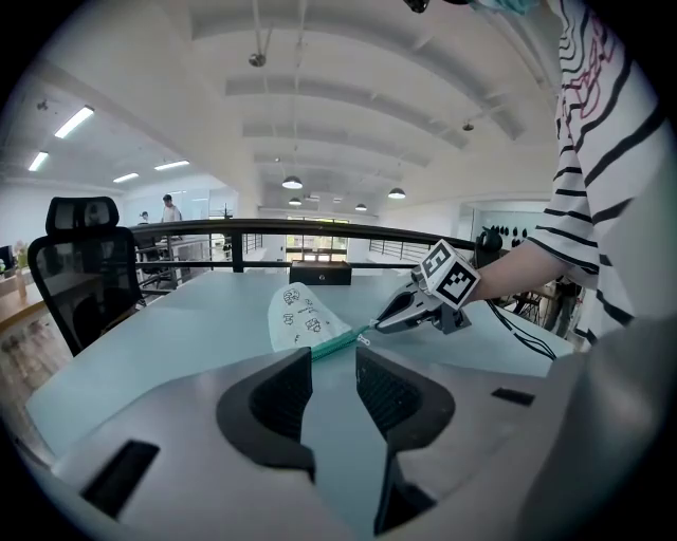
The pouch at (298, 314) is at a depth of 0.30 meters.
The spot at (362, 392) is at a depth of 0.10 meters.
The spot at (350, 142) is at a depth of 3.67 meters.
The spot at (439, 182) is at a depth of 4.23 meters.
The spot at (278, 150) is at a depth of 3.85 meters.
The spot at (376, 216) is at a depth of 6.78 meters.
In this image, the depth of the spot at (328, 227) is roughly 0.82 meters.
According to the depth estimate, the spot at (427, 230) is 4.88 meters from the camera.
